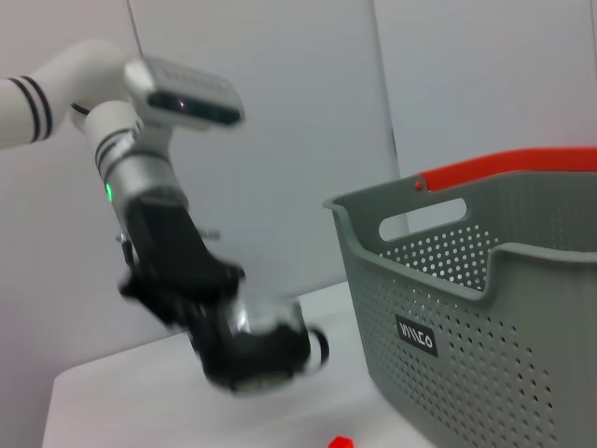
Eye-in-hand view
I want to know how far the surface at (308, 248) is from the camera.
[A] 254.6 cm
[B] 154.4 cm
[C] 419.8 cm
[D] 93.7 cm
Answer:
[D] 93.7 cm
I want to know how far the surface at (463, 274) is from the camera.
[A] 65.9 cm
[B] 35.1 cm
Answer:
[A] 65.9 cm
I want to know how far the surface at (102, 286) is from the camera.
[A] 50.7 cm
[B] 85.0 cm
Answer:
[B] 85.0 cm
